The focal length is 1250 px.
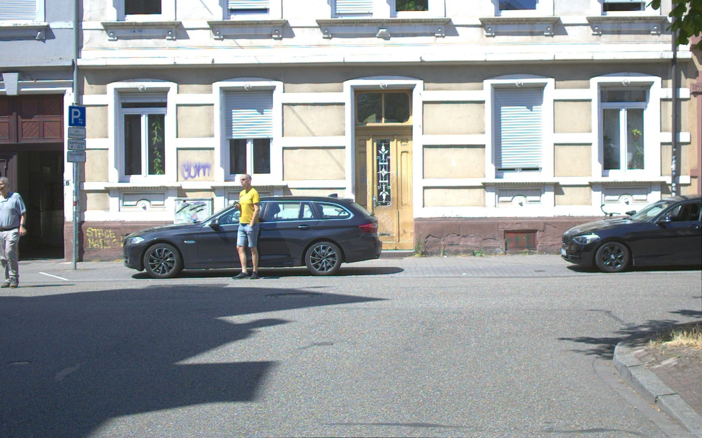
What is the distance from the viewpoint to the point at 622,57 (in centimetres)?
2749

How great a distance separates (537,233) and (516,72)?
11.8 feet

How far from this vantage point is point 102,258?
27854 millimetres

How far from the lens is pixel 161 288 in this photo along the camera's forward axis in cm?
1954

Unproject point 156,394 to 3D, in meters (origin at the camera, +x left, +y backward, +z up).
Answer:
(1.48, -9.64, -1.37)

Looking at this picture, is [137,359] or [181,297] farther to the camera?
[181,297]

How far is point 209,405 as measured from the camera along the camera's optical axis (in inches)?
355

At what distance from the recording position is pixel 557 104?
27.7 meters

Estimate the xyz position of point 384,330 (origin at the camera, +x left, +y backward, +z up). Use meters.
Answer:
(-0.39, -13.58, -1.26)

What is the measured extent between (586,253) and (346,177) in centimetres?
660

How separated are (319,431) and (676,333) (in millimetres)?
5396

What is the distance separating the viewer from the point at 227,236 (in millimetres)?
22976

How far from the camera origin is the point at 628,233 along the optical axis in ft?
75.7

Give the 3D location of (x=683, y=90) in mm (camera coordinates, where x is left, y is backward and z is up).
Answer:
(-7374, -27558, 2715)

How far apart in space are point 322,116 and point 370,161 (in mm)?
1468

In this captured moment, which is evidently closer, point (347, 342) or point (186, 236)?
point (347, 342)

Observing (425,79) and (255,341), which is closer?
(255,341)

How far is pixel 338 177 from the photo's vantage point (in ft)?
91.3

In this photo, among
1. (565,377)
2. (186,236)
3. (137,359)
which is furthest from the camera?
(186,236)

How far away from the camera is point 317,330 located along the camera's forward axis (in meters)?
13.7

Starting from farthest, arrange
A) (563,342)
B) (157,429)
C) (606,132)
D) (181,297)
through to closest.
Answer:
(606,132), (181,297), (563,342), (157,429)

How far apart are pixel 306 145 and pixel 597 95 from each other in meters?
6.53

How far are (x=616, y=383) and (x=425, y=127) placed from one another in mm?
17982
